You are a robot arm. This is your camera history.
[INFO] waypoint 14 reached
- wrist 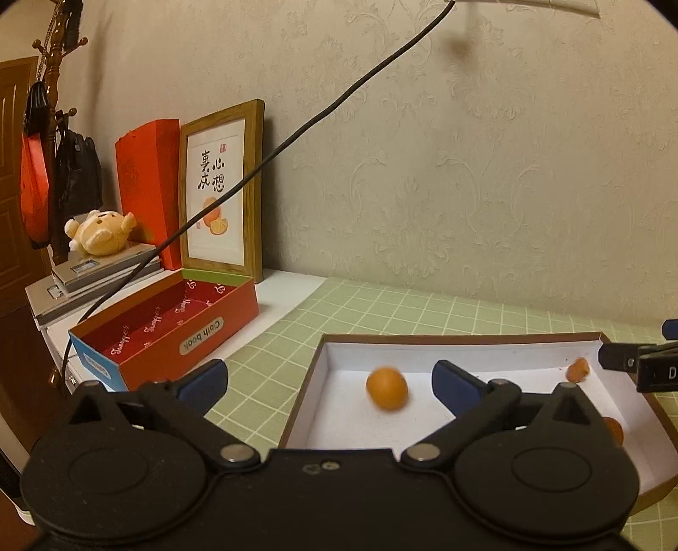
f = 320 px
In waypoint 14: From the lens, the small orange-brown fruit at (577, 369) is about 25.8 cm away.
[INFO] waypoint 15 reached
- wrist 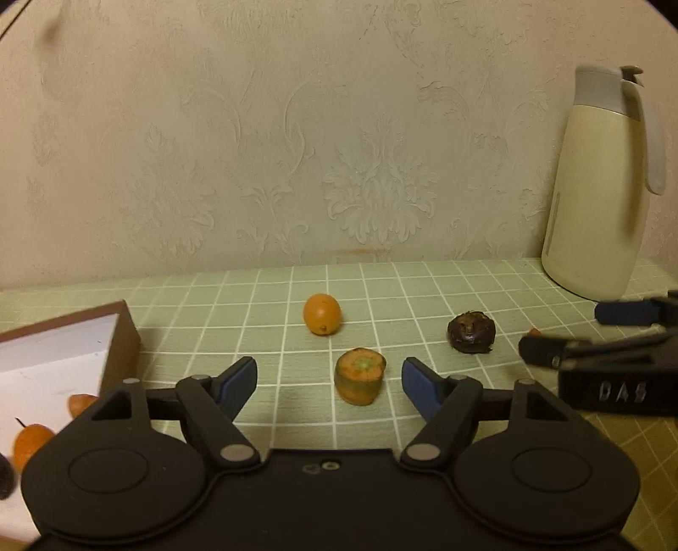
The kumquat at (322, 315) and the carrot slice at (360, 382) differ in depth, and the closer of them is the carrot slice.
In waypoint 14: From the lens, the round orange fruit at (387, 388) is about 27.1 cm away.
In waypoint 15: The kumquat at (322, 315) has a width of 3.1 cm.
